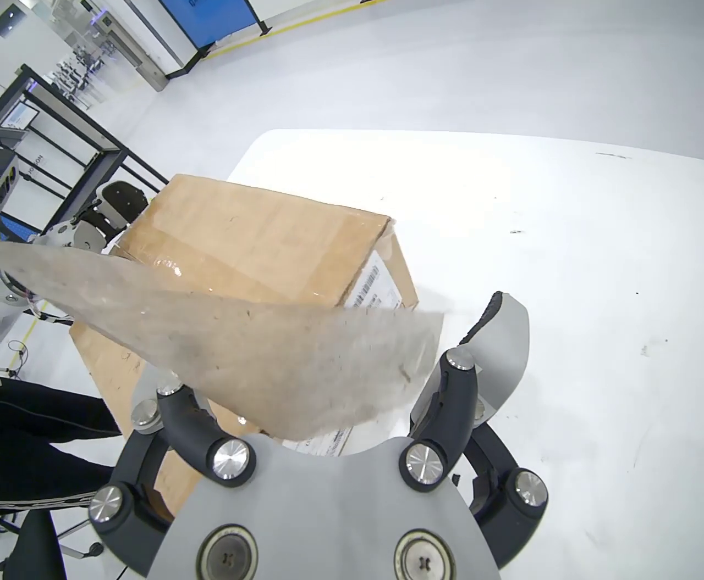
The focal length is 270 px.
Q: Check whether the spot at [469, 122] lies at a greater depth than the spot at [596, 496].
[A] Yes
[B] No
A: [A] Yes
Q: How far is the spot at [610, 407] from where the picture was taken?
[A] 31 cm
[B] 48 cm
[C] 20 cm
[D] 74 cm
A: [C] 20 cm
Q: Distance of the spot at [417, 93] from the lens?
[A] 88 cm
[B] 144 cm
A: [B] 144 cm
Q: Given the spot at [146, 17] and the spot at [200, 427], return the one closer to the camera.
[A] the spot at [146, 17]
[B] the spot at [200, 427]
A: [B] the spot at [200, 427]
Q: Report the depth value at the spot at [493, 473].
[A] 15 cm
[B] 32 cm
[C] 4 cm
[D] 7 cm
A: [D] 7 cm
